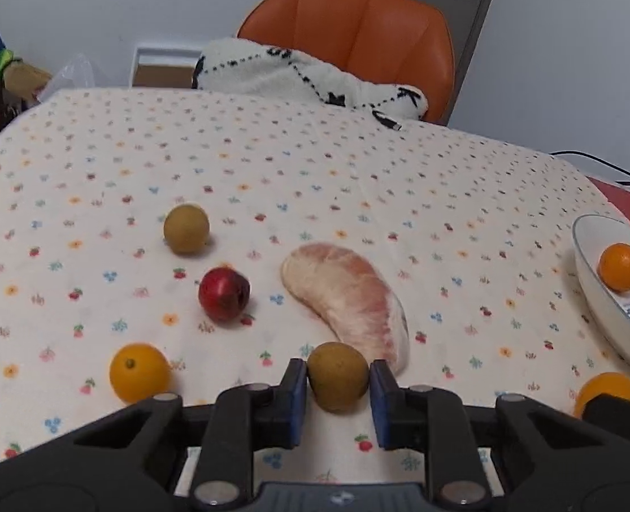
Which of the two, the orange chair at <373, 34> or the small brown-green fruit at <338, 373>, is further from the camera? The orange chair.
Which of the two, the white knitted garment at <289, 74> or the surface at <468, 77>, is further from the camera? The surface at <468, 77>.
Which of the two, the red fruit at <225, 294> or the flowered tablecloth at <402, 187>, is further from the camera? The flowered tablecloth.
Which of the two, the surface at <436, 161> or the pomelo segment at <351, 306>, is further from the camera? The surface at <436, 161>.
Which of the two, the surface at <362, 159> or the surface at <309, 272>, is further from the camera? The surface at <362, 159>.
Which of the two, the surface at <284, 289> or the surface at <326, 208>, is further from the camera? The surface at <326, 208>.
